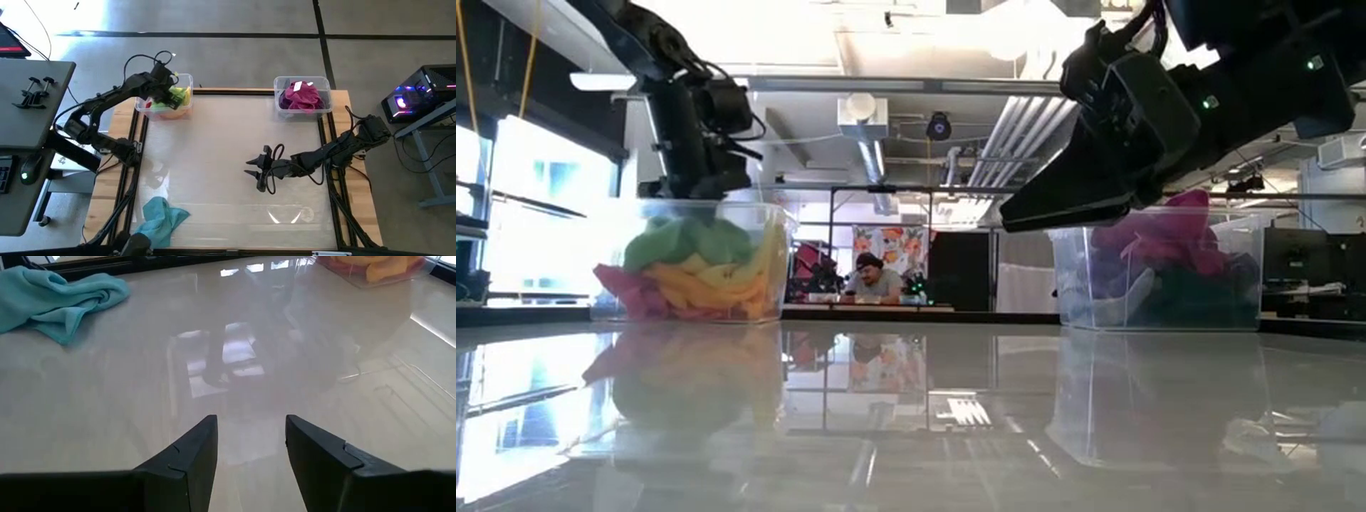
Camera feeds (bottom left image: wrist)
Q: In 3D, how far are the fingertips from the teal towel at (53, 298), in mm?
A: 388 mm
